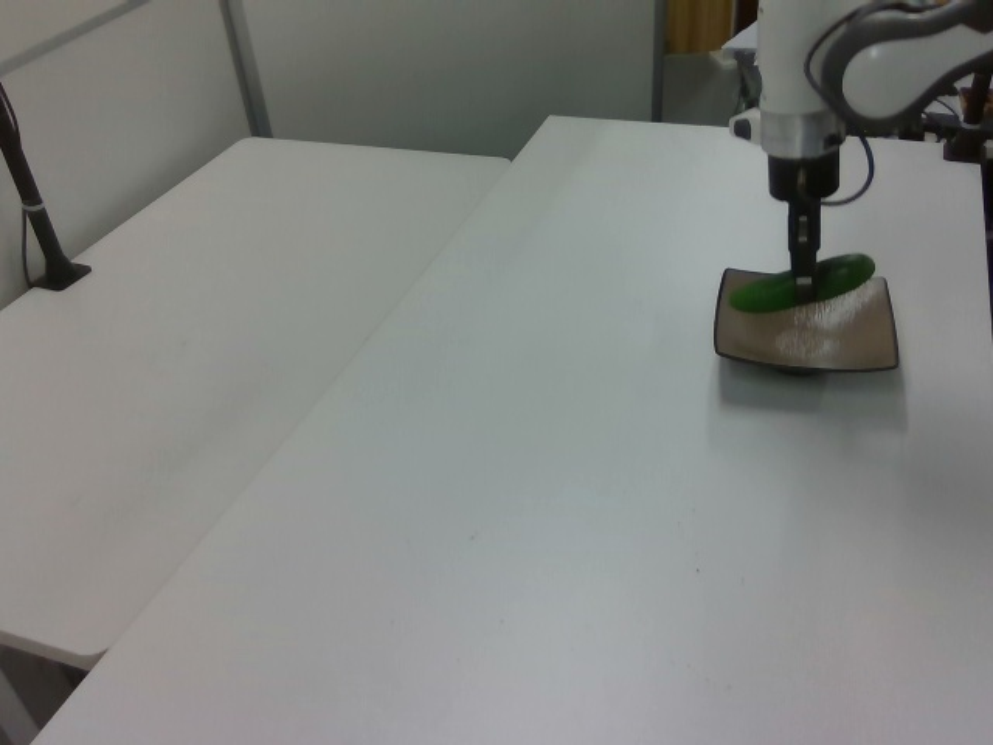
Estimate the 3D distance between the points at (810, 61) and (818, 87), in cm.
3.1
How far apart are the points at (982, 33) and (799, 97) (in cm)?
19.1
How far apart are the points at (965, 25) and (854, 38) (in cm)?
9.0
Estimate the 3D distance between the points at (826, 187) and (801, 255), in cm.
7.7
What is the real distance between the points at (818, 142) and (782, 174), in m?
0.053
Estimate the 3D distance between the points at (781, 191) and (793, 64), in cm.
14.3
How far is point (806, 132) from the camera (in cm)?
97.8
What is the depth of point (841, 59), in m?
0.855
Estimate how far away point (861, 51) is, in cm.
84.0
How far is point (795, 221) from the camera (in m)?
1.040
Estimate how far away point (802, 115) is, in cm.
96.9
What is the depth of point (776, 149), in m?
1.005
